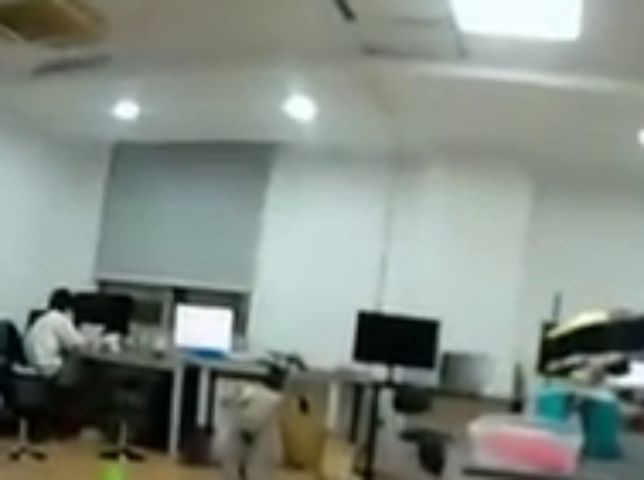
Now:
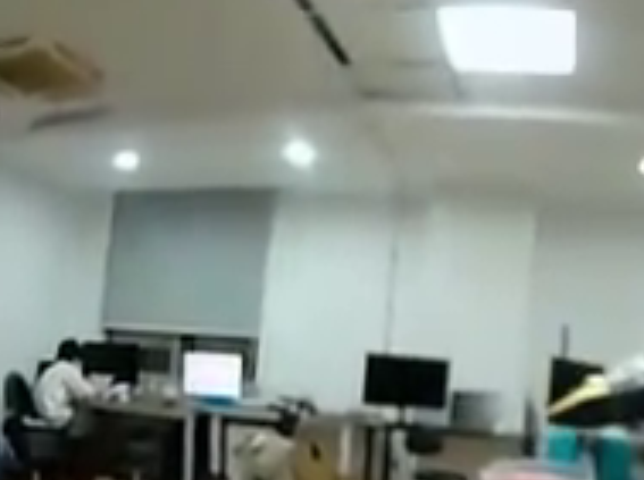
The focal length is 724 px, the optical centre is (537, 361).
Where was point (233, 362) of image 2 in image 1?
[224, 316]
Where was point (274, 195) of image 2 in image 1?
[273, 150]
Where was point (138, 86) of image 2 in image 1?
[141, 35]
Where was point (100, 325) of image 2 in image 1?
[93, 275]
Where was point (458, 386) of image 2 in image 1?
[448, 347]
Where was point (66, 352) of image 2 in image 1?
[58, 301]
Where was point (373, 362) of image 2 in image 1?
[364, 320]
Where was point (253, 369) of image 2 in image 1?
[244, 323]
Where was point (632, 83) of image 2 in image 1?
[635, 52]
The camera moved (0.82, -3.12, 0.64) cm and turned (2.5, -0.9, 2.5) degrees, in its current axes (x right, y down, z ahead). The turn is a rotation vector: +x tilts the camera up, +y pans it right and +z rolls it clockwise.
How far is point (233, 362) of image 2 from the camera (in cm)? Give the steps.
Same point in image 1: (224, 316)
Lens distortion: too large to triangulate
Depth by eye: about 493.6 cm
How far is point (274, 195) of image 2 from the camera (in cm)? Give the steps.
Same point in image 1: (273, 150)
Lens distortion: too large to triangulate
Depth by eye: about 507.5 cm
